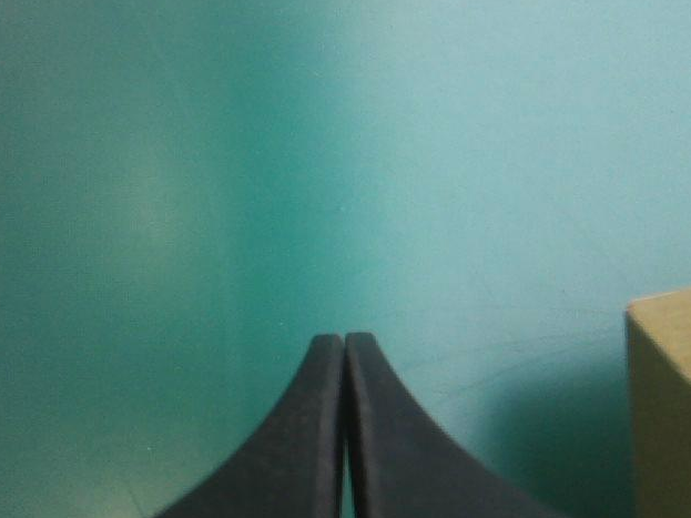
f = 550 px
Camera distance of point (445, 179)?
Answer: Around 14 inches.
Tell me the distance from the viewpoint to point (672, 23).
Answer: Roughly 15 inches from the viewpoint.
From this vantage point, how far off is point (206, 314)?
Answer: That's 13 inches.
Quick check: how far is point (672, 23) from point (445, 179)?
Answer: Roughly 8 inches.
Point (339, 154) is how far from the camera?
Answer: Looks like 14 inches.
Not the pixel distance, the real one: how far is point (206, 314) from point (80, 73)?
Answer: approx 8 inches
